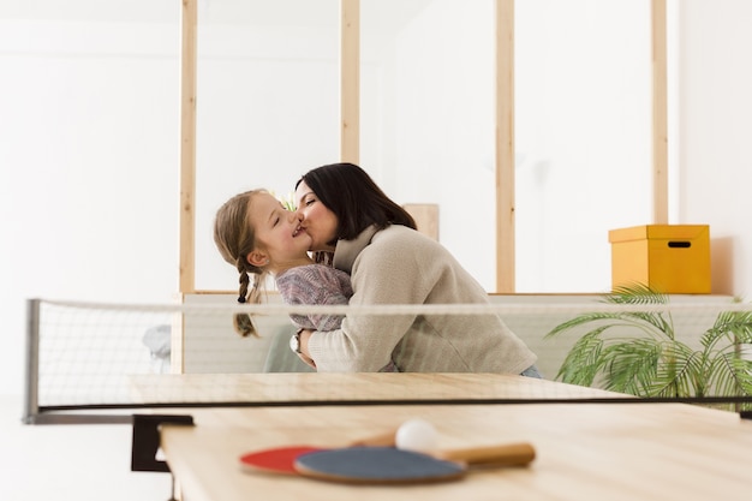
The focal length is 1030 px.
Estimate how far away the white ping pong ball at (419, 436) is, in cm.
101.8
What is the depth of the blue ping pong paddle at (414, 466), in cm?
93.1
